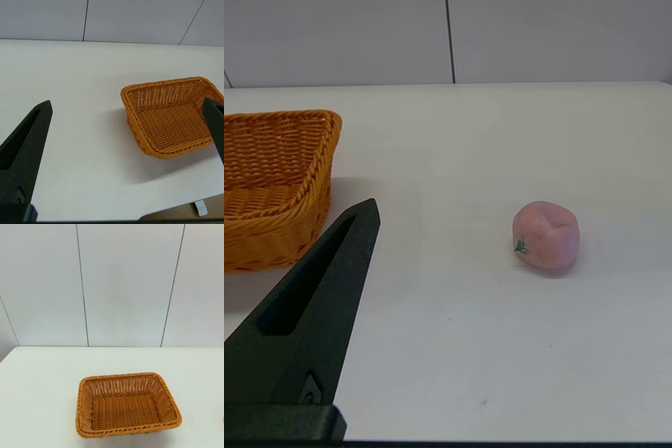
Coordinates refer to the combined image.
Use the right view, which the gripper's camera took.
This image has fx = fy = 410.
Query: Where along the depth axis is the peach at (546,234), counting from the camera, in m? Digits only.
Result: 0.353
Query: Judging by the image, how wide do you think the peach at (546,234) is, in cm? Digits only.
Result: 6.0
